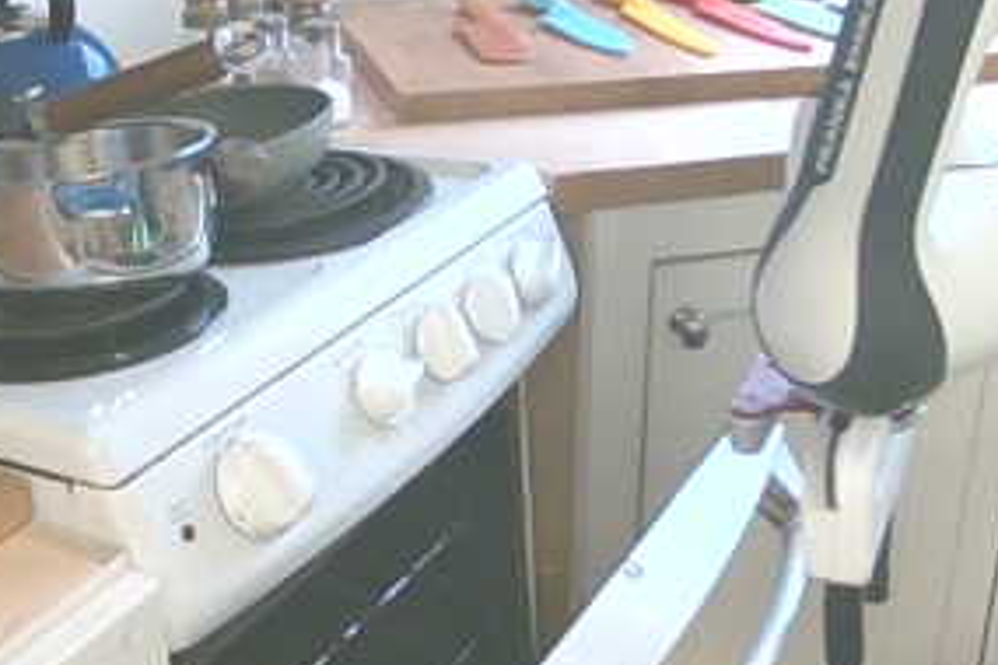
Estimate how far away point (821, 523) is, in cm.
72.4
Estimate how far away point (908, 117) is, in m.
0.571
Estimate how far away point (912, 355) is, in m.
0.600
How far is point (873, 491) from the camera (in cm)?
74.6
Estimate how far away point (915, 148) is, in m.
0.573
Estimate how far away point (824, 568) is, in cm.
73.1
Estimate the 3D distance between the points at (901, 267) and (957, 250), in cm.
3.4
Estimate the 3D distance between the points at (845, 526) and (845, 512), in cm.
0.8
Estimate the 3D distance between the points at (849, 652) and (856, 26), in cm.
39.0
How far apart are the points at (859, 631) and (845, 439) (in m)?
0.134
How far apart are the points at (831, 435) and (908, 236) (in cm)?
16.2
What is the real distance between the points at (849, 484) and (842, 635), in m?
0.129
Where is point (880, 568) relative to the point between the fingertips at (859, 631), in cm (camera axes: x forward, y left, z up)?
2.2, -2.1, 3.4
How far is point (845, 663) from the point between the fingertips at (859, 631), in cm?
5.1
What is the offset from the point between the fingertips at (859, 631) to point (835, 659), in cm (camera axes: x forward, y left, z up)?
-4.2, 2.9, -0.6
